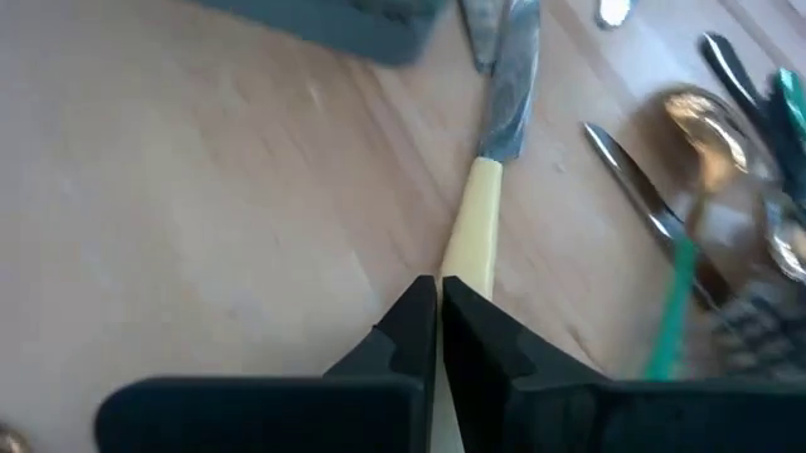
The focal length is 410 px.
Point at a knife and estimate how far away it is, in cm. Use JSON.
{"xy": [485, 215], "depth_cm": 12.6}
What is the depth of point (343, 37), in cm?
13.7
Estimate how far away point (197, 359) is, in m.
0.10
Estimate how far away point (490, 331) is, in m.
0.07
